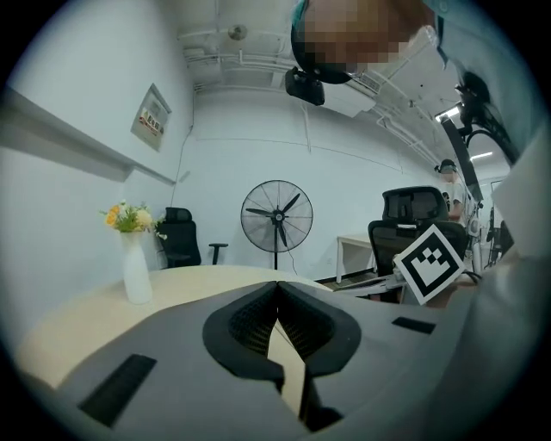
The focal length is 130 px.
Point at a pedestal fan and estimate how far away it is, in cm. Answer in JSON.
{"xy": [276, 212], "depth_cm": 141.7}
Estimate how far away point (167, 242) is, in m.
1.091
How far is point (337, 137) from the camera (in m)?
1.960
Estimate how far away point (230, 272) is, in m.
0.645
